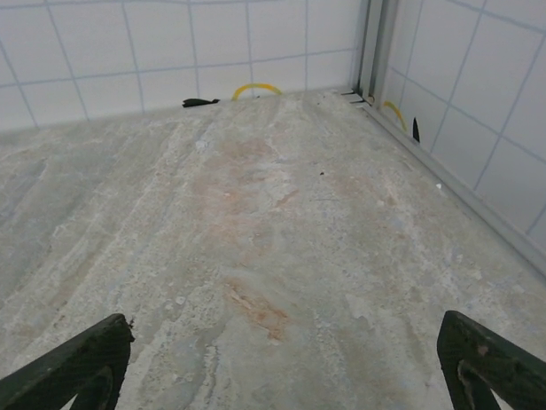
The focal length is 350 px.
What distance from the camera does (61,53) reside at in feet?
1.307

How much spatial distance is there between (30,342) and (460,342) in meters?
0.223

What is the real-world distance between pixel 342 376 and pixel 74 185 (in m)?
0.276

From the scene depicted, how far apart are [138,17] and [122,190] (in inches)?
8.79

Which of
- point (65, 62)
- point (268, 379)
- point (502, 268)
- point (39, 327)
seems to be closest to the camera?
point (268, 379)

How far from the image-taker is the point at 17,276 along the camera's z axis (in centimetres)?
23.5

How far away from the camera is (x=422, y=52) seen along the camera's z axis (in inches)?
16.00

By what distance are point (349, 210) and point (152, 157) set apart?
0.201m

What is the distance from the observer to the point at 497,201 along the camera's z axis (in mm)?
339

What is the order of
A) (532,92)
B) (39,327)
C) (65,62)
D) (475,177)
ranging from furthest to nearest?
(65,62) > (475,177) > (532,92) > (39,327)

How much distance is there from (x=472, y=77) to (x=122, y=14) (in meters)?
0.385

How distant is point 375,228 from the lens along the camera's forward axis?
0.264m

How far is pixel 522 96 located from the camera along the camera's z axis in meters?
0.296

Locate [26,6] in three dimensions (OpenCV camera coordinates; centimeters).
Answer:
(-26.0, -20.8, 36.5)

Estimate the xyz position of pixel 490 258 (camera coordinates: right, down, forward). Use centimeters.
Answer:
(15.4, 3.8, 24.1)

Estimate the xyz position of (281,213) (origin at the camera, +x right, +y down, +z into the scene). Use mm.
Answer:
(7, 7, 279)

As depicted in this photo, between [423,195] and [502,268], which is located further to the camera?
[423,195]

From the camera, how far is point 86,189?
30.8cm

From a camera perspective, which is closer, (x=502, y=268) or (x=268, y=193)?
(x=502, y=268)

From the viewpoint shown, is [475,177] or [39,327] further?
[475,177]

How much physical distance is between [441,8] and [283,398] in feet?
1.317

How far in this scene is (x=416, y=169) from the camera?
32.4 cm

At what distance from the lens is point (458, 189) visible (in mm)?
327
